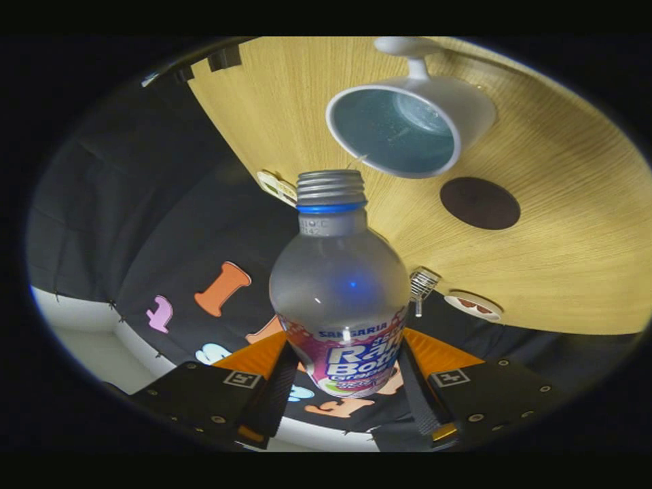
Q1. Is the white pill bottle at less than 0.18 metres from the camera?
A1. I can't spot any white pill bottle.

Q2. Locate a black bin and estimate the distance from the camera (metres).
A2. I can't spot any black bin.

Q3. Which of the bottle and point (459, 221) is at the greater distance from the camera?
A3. Point (459, 221), by depth.

